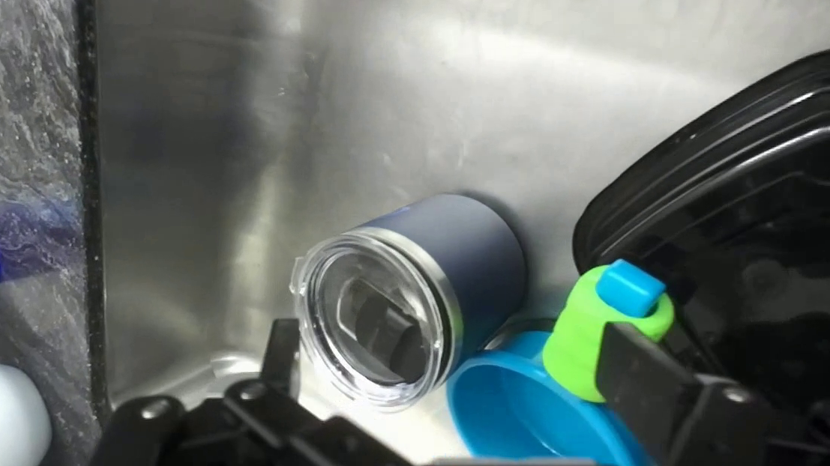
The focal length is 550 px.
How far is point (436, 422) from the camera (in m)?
0.379
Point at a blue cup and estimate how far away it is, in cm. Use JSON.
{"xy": [521, 418], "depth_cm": 33.3}
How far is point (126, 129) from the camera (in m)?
0.336
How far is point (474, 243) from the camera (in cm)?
27.6
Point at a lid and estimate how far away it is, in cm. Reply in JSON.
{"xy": [375, 324], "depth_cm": 25.8}
